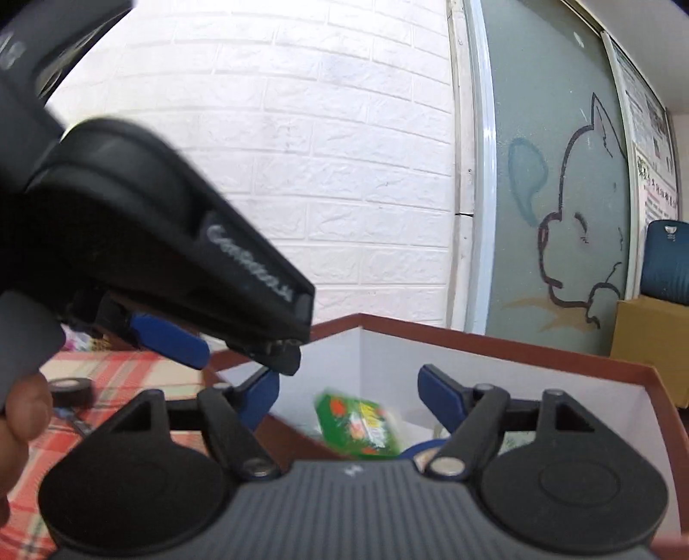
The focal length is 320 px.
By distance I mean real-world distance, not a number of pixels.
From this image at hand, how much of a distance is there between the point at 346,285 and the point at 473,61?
595mm

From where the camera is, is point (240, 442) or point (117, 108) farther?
point (117, 108)

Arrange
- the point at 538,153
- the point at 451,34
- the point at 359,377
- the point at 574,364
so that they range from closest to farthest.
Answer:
the point at 574,364, the point at 359,377, the point at 451,34, the point at 538,153

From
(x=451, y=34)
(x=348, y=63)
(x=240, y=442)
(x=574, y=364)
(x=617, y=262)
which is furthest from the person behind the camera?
(x=617, y=262)

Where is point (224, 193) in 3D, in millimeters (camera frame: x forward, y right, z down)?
(467, -206, -166)

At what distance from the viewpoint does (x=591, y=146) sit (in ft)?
2.442

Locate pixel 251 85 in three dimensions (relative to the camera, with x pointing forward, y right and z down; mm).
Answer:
(444, -174, -363)

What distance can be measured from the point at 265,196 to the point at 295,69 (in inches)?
9.85

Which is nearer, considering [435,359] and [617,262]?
[435,359]

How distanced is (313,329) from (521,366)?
0.577 ft

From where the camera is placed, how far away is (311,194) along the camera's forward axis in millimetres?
517

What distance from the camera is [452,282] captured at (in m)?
0.634

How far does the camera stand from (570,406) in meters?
0.072

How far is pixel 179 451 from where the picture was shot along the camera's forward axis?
2.14 inches

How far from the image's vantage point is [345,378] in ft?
1.041

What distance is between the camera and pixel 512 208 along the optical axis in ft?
2.114

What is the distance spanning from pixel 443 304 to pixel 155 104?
0.671m

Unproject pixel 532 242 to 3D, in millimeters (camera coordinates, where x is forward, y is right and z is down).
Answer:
(684, 436, -131)

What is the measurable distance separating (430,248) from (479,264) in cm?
10.7

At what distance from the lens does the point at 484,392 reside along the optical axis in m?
0.094

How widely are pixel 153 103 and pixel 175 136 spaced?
0.275 feet

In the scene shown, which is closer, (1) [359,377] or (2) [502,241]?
(1) [359,377]

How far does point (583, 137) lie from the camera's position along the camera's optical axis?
2.380ft
